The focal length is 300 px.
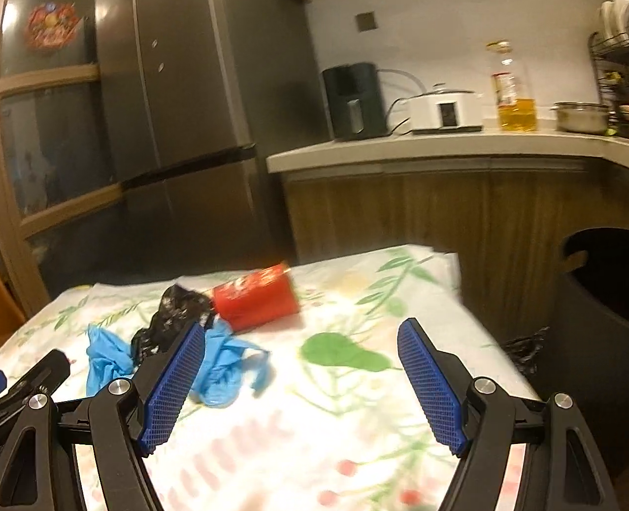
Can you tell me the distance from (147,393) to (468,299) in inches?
36.85

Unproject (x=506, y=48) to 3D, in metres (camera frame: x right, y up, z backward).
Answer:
(0.704, 0.735, -0.739)

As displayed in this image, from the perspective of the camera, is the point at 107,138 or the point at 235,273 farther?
the point at 107,138

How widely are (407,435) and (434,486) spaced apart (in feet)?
0.15

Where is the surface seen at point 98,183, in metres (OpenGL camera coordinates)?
(-0.981, 0.328, -1.107)

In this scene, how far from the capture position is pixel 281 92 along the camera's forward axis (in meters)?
0.98

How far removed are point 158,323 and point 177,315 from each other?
0.03 metres

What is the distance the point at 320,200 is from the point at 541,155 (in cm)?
66.2

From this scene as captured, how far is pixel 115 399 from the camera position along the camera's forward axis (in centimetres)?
6.2

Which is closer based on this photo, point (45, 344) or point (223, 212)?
point (45, 344)

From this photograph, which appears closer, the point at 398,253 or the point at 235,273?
the point at 398,253

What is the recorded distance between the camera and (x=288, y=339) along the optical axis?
1.001ft

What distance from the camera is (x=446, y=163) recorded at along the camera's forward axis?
0.72 meters

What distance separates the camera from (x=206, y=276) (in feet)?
1.75

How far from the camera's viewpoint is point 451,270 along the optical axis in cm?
47.2

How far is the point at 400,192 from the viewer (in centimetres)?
80.7

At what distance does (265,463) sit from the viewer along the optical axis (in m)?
0.17
